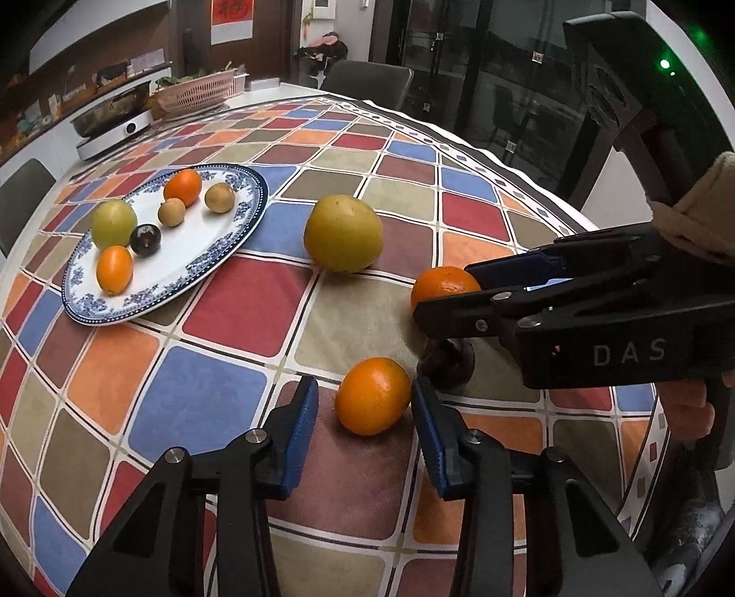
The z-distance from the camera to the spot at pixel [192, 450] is 10.6 cm.
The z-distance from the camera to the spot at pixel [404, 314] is 16.7 cm.
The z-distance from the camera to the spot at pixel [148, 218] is 20.7 cm.
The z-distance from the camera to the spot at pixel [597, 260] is 10.4 cm.
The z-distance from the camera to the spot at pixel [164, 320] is 14.8 cm.
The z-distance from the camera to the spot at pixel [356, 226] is 15.4 cm.
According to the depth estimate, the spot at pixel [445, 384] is 12.9 cm from the camera.
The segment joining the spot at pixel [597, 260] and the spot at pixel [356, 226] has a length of 13.2 cm.
